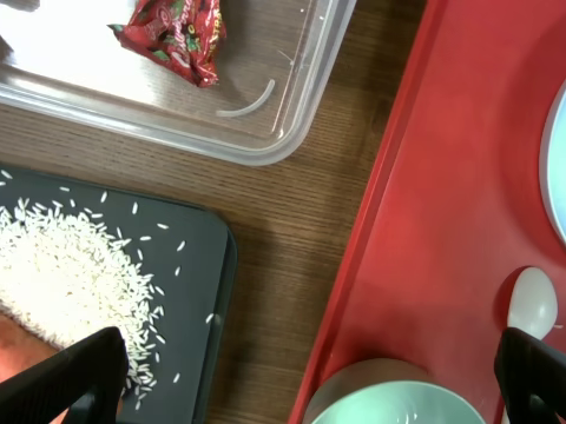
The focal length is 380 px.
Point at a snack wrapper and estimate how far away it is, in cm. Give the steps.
Location: (155, 33)
Edge pixels: (120, 43), (217, 43)
Size in pixels = 217 - 120 = 97 px
Physical size: about 4.8 cm
Distance = focal length * physical size / size in pixels = 380 * 4.8 / 97 = 18.8 cm
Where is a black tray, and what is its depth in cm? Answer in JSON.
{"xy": [197, 290], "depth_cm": 23.5}
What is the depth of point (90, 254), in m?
0.22
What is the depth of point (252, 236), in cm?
23.7
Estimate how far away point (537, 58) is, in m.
0.23
